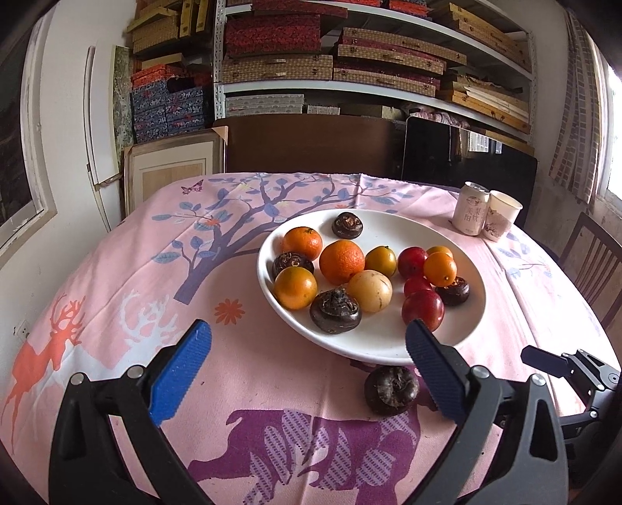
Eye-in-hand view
Estimate the camera's range to the spot at [359, 219]. 33.5 centimeters.
Out of the spot at [120, 213] and the spot at [264, 176], which one is the farther away? The spot at [120, 213].
Could you estimate how far the spot at [410, 134] is from the camera? 93.4 centimeters.
What's the camera's distance to the spot at [214, 356]? 18.3 centimeters.
Farther one, the spot at [175, 152] or the spot at [257, 444]? The spot at [175, 152].
Find the real distance, not the image one, between the spot at [257, 444] and the spot at [359, 219]. 29.9 centimeters.
How far would I have to move to get from the spot at [264, 176] to the spot at [410, 134] in a straight line? 78.5 centimeters.
